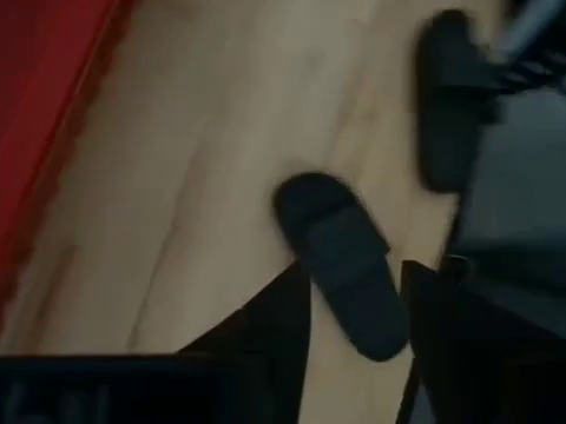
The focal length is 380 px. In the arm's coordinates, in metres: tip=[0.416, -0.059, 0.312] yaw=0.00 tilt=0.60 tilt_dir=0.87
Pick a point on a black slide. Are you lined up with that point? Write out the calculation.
Black slide: at (337, 265)
Going straight down, the gripper lands at: (210, 261)
Error right in the picture ≈ 0.121 m
Error up in the picture ≈ -0.004 m
Picture right, in the arm's axes = (cos(yaw), sin(yaw)) = (cos(0.00), sin(0.00)) = (1.000, 0.000)
Picture up, in the arm's axes = (-sin(yaw), cos(yaw)) = (0.000, 1.000)
Move = error right · picture right + error up · picture up = 0.121 · (1.000, 0.000) + (-0.004) · (0.000, 1.000) = (0.121, -0.004) m
New position = tip + move = (0.416, -0.059) + (0.121, -0.004) = (0.537, -0.063) m
Distance to move = √(0.121² + (-0.004)²) = 0.121 m
Lined up (within 0.02 m)? 0.121 ≥ 0.02, so no
